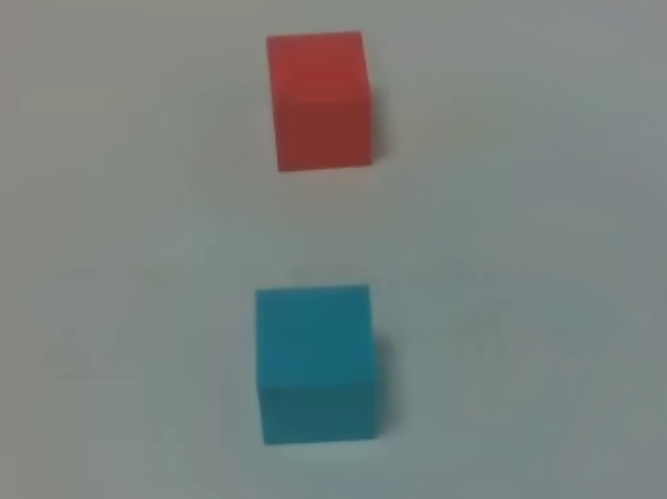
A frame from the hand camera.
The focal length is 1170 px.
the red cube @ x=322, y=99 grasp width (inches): 1.6
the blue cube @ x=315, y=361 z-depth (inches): 15.7
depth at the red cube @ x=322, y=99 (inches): 19.0
